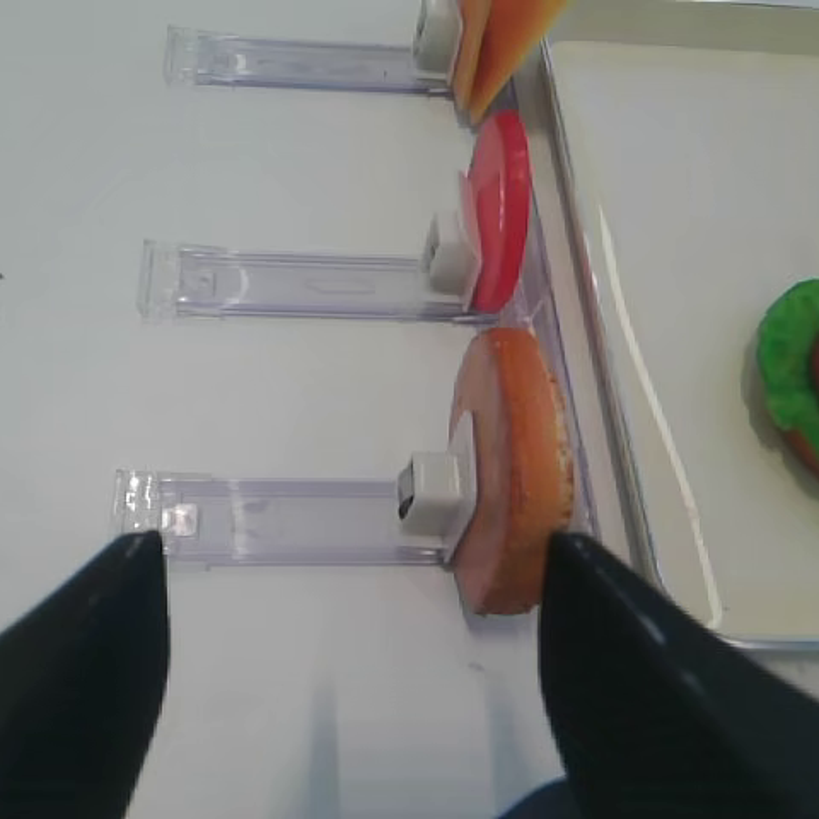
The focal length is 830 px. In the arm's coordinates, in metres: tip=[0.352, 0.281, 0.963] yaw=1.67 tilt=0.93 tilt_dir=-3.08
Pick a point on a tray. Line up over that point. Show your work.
Tray: at (717, 152)
Where the gripper would land: (322, 751)
Error right in the image ≈ 0.210 m
Error up in the image ≈ 0.294 m
Image right, in the arm's axes = (cos(yaw), sin(yaw)) = (cos(1.67), sin(1.67)) = (-0.099, 0.995)
Image up, in the arm's axes = (-sin(yaw), cos(yaw)) = (-0.995, -0.099)
Move = error right · image right + error up · image up = 0.210 · (-0.099, 0.995) + 0.294 · (-0.995, -0.099) = (-0.313, 0.180) m
New position = tip + move = (0.352, 0.281) + (-0.313, 0.180) = (0.039, 0.461) m
Distance to move = √((-0.313)² + 0.180²) = 0.361 m
Lined up before the move (within 0.02 m)? 0.361 ≥ 0.02, so no
